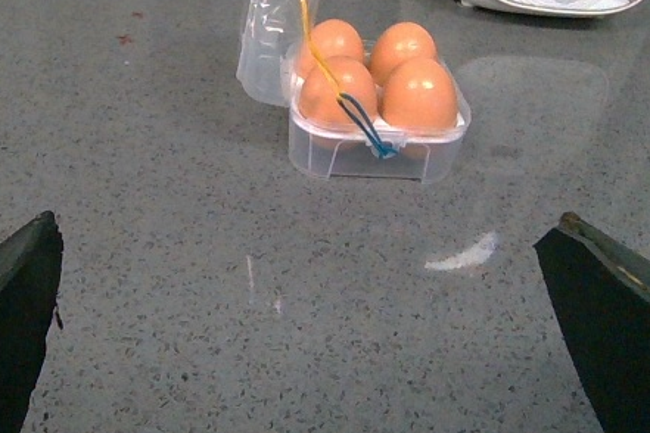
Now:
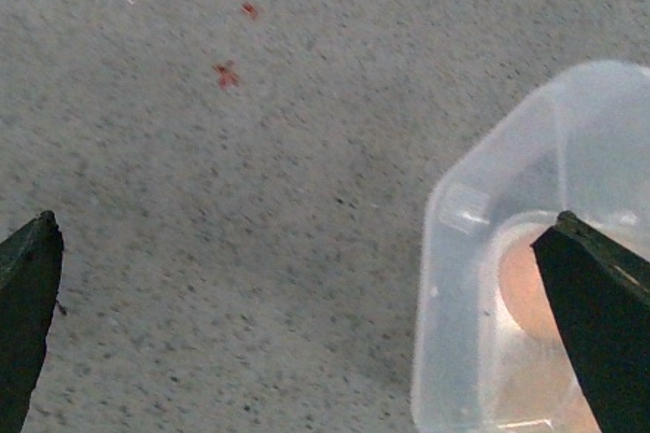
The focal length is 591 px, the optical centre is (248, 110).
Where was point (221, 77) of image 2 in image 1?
[122, 40]
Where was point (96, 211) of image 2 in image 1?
[44, 95]
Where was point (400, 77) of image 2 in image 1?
[237, 33]
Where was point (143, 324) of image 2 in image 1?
[81, 134]
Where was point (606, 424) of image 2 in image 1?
on the gripper
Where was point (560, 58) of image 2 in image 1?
hidden
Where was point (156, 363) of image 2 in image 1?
[92, 146]
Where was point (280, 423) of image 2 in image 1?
[174, 160]
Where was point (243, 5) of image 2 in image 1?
[133, 13]
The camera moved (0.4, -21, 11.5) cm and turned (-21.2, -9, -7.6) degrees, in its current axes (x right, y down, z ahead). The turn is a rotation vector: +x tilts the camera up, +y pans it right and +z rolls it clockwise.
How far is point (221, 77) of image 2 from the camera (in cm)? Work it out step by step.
Same point in image 1: (122, 40)
Lens distortion: small
With the camera's turn undone = (122, 40) rotated by (21.2, 9, 7.6) degrees = (235, -211)
Parallax in y = -211 - 77 = -288 px
Pixels from centre = -211 - 110 = -321 px
Depth = (focal length · move down - pixels from centre · move ahead) / parallax = (591 · (-21) - (-321) · 11.5) / (-288) = (-12411 - (-3691.5)) / (-288) = -8719.5 / (-288) = 30.3 cm
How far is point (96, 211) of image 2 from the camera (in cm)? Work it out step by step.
Same point in image 1: (44, 95)
Lens distortion: small
With the camera's turn undone = (44, 95) rotated by (21.2, 9, 7.6) degrees = (150, -154)
Parallax in y = -154 - 211 = -365 px
Pixels from centre = -154 - 110 = -264 px
Depth = (focal length · move down - pixels from centre · move ahead) / parallax = (591 · (-21) - (-264) · 11.5) / (-365) = (-12411 - (-3036)) / (-365) = -9375 / (-365) = 25.7 cm
